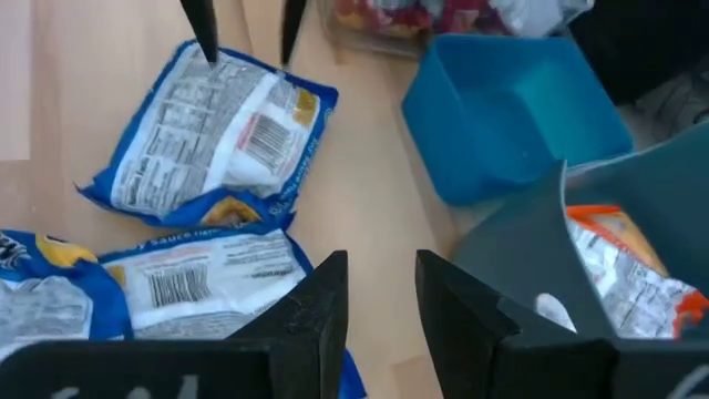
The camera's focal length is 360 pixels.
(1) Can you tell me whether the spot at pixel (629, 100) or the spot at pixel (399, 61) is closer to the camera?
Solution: spot at pixel (399, 61)
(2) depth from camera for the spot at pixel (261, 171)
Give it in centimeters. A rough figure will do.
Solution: 21
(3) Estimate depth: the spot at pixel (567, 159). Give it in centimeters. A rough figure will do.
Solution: 36
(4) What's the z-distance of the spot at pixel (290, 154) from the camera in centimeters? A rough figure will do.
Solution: 22
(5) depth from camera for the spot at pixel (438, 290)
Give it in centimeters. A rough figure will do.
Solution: 8
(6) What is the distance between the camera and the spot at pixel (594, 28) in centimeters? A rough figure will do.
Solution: 202
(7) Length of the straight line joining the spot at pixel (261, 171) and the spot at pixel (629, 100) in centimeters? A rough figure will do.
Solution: 240
